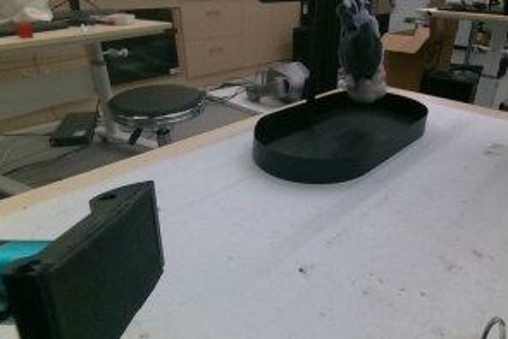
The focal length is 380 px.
[request] In the camera's frame, what displacement brings the plush toy near [360, 45] to where the tray near [324, 140] is? Give left/right, up/down and forward/back. Use centimetres.
[reply] 4.4 cm left, then 11.7 cm down, then 2.8 cm forward
[request] From what you can see, is the plush toy too wide to fit between fingers opened to 8 cm? Answer yes or no.
[reply] no
